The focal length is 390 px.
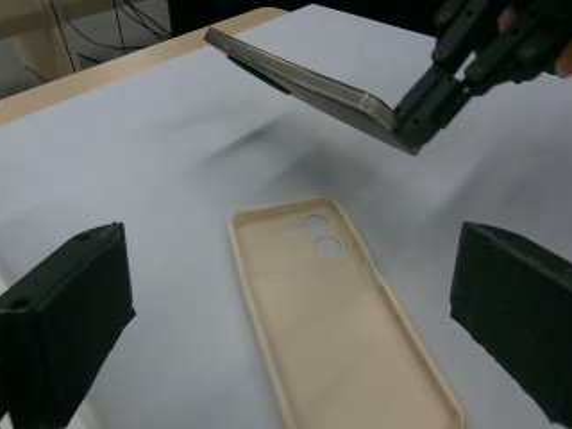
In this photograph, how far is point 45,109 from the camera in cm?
36.8

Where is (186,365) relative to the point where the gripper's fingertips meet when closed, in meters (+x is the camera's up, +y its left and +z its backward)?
(-0.072, 0.054, -0.086)

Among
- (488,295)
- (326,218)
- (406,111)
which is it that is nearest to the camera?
(488,295)

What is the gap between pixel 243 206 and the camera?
0.290 metres

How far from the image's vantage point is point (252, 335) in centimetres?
21.6

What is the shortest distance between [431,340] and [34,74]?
2177 millimetres

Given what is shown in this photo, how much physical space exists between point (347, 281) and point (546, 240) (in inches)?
5.92

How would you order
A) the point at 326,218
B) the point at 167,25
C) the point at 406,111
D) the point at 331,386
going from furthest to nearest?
the point at 167,25
the point at 326,218
the point at 406,111
the point at 331,386

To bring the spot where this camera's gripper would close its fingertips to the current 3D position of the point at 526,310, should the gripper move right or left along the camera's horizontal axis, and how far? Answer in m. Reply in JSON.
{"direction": "right", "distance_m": 0.045}

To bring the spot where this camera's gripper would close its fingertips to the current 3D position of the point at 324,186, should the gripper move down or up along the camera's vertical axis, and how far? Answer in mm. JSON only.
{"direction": "up", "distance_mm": 30}

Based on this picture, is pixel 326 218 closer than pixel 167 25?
Yes

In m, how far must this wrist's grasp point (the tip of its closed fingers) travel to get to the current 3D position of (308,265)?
0.142

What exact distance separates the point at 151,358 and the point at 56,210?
0.146 m

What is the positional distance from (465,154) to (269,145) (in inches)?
6.82

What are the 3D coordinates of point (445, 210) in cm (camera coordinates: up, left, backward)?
(0.3, -12.0, -30.0)

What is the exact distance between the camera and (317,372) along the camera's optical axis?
20.3 centimetres

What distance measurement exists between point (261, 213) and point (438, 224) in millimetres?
129

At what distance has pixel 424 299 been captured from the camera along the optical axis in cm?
24.1

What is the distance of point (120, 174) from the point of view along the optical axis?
308mm

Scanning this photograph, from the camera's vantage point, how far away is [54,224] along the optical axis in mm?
265

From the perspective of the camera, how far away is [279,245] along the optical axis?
0.264 m

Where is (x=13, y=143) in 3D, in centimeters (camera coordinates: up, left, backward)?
(6.3, 24.3, -32.8)

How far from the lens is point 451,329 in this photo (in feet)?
0.747

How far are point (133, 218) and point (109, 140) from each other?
108mm

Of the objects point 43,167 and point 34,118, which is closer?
point 43,167

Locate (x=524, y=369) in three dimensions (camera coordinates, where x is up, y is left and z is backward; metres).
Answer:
(-0.031, -0.047, -0.079)
